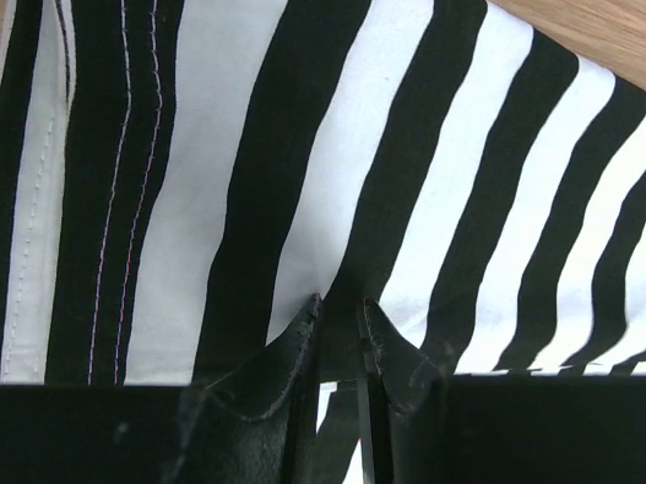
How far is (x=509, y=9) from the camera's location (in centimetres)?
13.3

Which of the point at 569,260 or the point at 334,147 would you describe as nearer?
the point at 334,147

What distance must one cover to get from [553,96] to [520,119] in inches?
0.51

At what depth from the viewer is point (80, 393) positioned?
3.5 centimetres

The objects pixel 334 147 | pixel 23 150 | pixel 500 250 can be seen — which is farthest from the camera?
pixel 500 250

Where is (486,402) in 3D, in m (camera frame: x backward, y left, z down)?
(-0.033, -0.011, 0.011)

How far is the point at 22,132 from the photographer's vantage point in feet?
0.334

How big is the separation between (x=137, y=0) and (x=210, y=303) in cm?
7.3

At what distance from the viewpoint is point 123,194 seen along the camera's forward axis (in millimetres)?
113

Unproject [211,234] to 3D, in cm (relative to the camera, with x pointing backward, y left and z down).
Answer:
(-12.5, 2.8, -0.2)

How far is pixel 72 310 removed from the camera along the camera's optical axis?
119 mm

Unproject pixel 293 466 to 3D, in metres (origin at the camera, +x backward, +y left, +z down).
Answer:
(-0.068, 0.004, 0.032)

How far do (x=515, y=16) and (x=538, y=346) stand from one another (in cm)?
11.9

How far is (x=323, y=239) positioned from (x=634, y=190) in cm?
12.6

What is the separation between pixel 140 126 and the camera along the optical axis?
109 millimetres

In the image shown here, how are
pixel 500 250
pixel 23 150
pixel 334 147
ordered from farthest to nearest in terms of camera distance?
pixel 500 250, pixel 334 147, pixel 23 150

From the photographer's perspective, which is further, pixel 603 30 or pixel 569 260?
pixel 569 260

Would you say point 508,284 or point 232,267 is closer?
point 232,267

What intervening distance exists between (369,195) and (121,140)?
0.211 ft

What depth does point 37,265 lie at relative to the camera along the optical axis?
11.3 cm

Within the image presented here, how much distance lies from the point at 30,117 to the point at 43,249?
0.030 meters

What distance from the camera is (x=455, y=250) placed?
0.503 ft

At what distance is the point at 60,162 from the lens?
0.106 m
